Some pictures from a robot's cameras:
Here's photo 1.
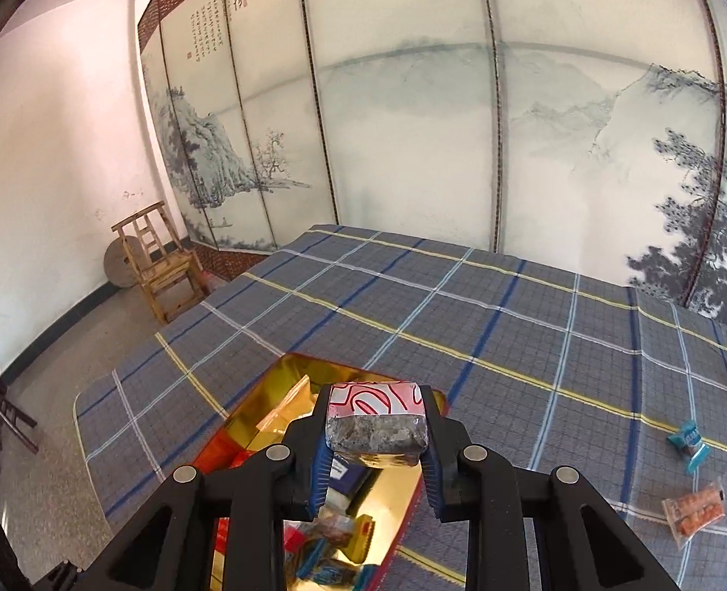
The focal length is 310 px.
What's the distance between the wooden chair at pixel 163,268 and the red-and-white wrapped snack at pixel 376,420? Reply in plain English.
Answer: Straight-line distance, the wooden chair at pixel 163,268 to the red-and-white wrapped snack at pixel 376,420: 204.6 centimeters.
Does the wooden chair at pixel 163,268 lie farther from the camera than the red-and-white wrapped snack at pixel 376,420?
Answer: Yes
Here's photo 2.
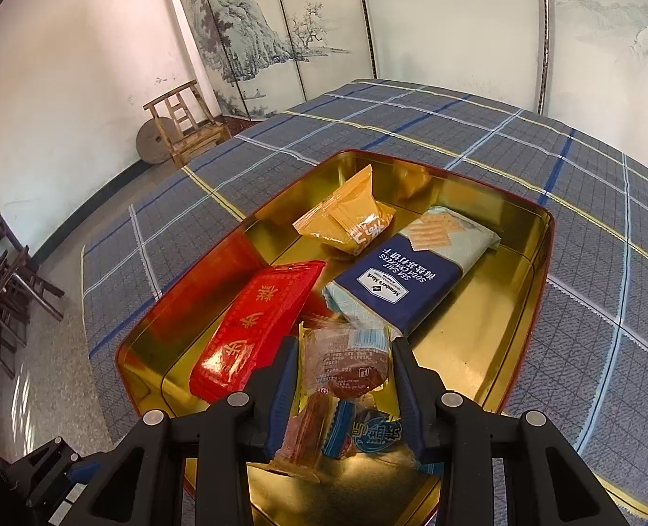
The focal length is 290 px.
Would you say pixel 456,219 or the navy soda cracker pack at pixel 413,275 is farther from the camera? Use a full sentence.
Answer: From the camera's viewpoint, the farther of pixel 456,219 and the navy soda cracker pack at pixel 413,275 is pixel 456,219.
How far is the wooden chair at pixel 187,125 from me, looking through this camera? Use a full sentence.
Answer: Seen from the camera, the wooden chair at pixel 187,125 lies at a depth of 180.2 centimeters.
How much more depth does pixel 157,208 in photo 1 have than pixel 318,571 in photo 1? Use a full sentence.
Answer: Along the optical axis, pixel 157,208 in photo 1 is offset behind pixel 318,571 in photo 1 by 158.4 centimeters.
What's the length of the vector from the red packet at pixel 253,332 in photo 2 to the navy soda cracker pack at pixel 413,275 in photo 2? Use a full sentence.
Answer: As the crow flies, the red packet at pixel 253,332 in photo 2 to the navy soda cracker pack at pixel 413,275 in photo 2 is 10.0 centimeters.
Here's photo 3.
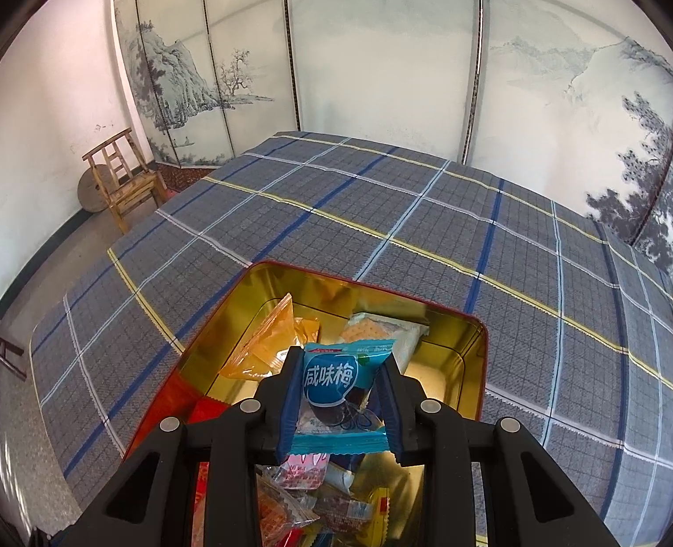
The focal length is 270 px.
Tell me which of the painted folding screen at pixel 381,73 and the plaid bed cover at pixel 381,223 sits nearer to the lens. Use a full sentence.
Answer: In this photo, of the painted folding screen at pixel 381,73 and the plaid bed cover at pixel 381,223, the one closer to the camera is the plaid bed cover.
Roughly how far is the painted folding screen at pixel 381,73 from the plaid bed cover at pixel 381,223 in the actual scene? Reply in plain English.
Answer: Straight-line distance, the painted folding screen at pixel 381,73 to the plaid bed cover at pixel 381,223: 48.2 centimeters.
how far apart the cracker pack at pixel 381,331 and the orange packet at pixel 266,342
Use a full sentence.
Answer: Measured in 3D, the distance from the cracker pack at pixel 381,331 to the orange packet at pixel 266,342 is 8.2 centimeters.
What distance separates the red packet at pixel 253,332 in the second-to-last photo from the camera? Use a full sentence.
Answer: Judging by eye, the red packet at pixel 253,332 in the second-to-last photo is 16.1 centimeters from the camera.
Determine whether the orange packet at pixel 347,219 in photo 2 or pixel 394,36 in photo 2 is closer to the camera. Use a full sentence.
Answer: Comparing how far the orange packet at pixel 347,219 in photo 2 and pixel 394,36 in photo 2 are from the camera, the nearer is the orange packet at pixel 347,219 in photo 2.
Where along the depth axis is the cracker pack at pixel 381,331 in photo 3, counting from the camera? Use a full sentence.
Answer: Looking through the camera, the cracker pack at pixel 381,331 in photo 3 is about 19.3 centimeters away.
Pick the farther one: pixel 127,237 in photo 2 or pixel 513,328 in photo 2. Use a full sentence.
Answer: Checking pixel 127,237 in photo 2 against pixel 513,328 in photo 2, the farther from the camera turns out to be pixel 127,237 in photo 2.
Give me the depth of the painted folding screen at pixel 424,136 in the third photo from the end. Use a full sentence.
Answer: The distance from the camera to the painted folding screen at pixel 424,136 in the third photo from the end is 66.7 centimeters.
